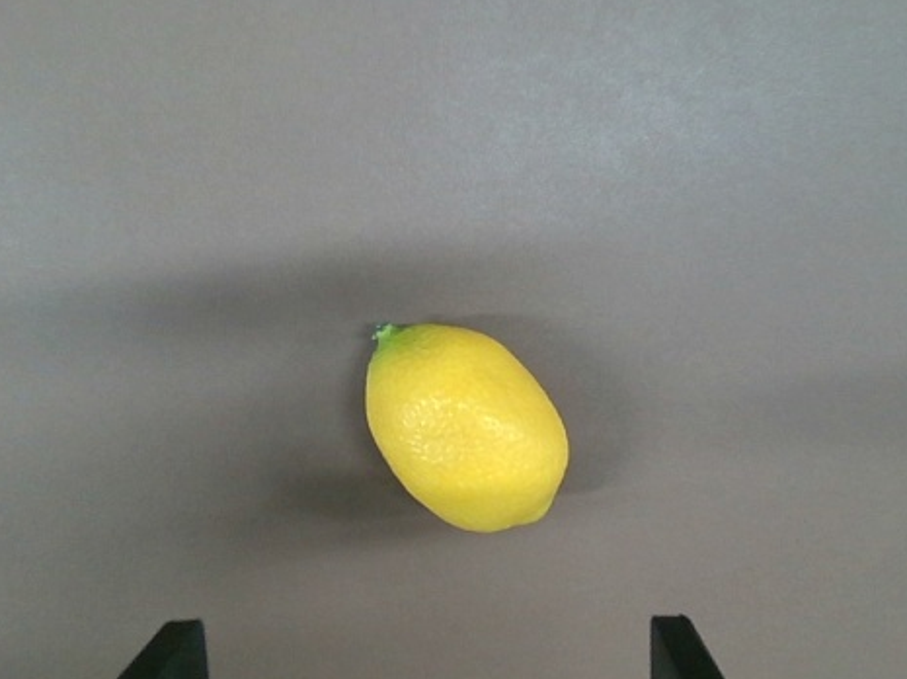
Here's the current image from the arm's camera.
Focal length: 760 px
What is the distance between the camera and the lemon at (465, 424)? 0.28 metres.
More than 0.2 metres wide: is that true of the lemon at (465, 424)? No.
